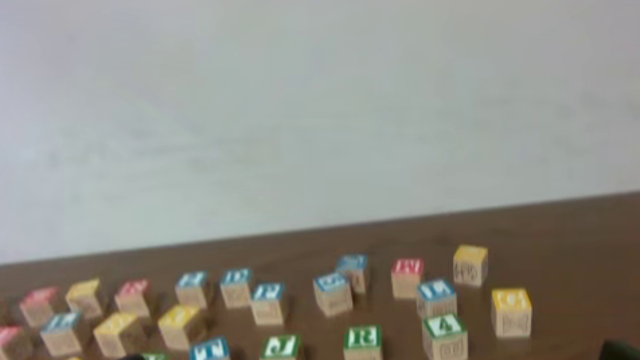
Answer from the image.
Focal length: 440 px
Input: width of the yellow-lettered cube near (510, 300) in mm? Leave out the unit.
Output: 33
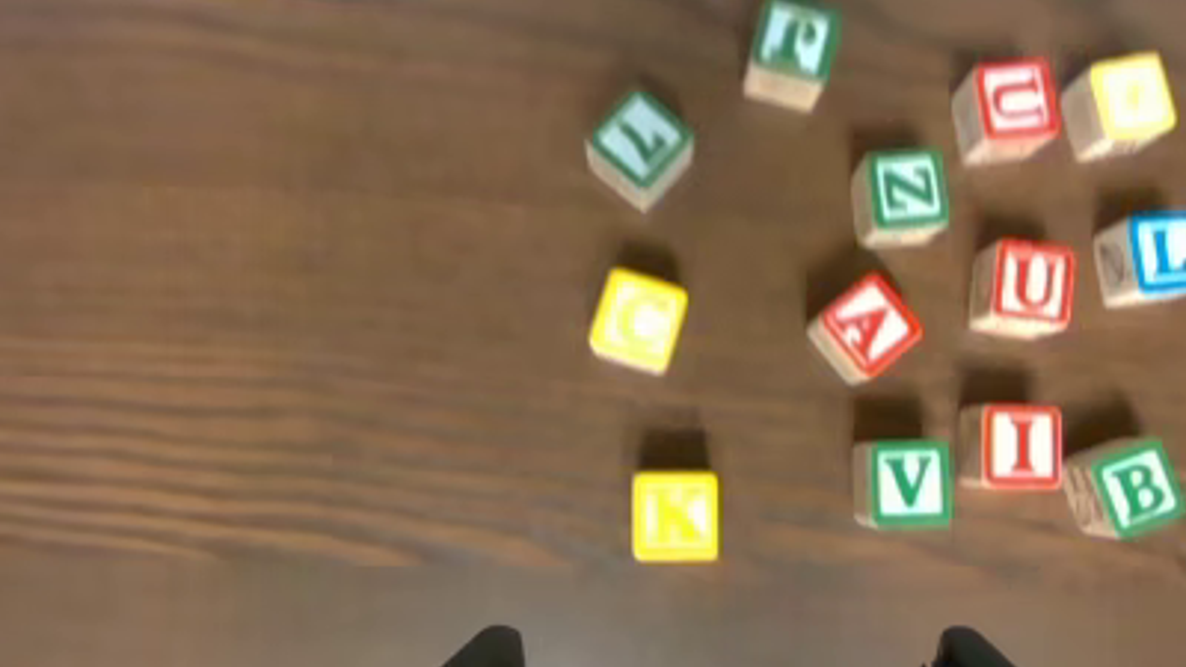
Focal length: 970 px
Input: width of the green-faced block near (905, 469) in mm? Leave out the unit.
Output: 36
